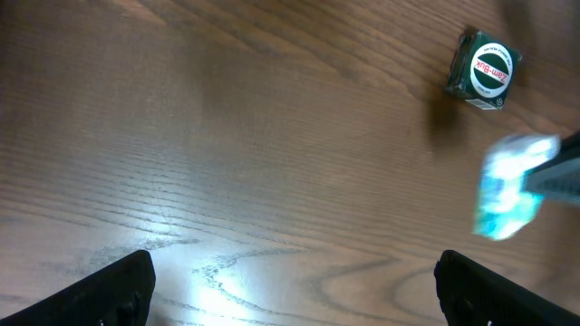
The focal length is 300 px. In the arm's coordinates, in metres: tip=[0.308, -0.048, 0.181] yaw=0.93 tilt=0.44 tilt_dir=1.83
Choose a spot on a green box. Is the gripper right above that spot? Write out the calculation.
Green box: pixel (486, 62)
Spot straight below the gripper: (233, 176)
Offset right in the picture ≈ 0.259 m
Offset up in the picture ≈ 0.118 m
Picture right, in the arm's axes = (cos(yaw), sin(yaw)) = (cos(0.93), sin(0.93)) = (0.598, 0.802)
Picture up, in the arm's axes = (-sin(yaw), cos(yaw)) = (-0.802, 0.598)
Move = offset right · picture right + offset up · picture up = 0.259 · (0.598, 0.802) + 0.118 · (-0.802, 0.598) = (0.060, 0.278) m
New position = tip + move = (0.308, -0.048) + (0.060, 0.278) = (0.368, 0.230) m
Distance to move = √(0.060² + 0.278²) = 0.284 m
Lined up (within 0.02 m)? 0.284 ≥ 0.02, so no
